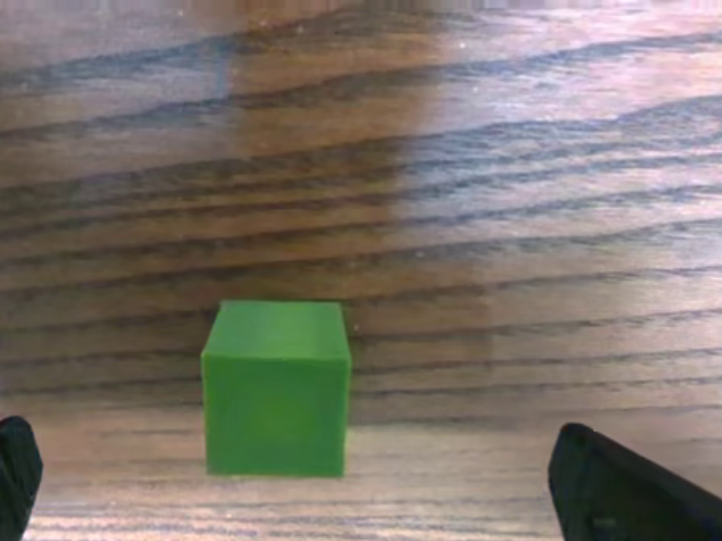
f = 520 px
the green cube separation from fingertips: 16 mm.
